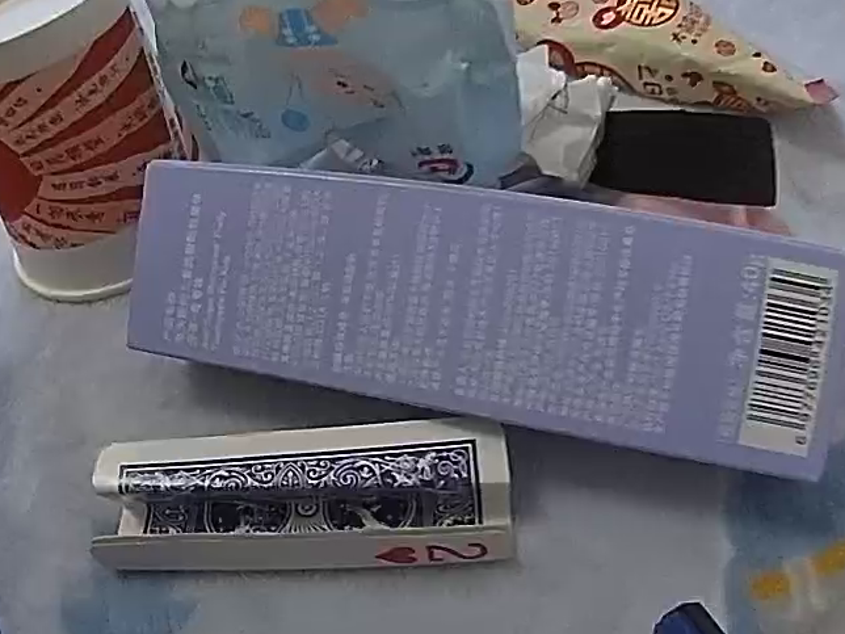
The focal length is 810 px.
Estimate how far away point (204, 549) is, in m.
0.165
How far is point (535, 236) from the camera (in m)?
0.145
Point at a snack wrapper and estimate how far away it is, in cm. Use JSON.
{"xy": [629, 28], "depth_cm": 23.0}
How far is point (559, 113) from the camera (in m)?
0.172
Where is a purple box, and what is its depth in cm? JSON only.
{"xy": [672, 336], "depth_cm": 13.7}
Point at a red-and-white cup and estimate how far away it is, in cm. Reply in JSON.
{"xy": [46, 63], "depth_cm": 17.7}
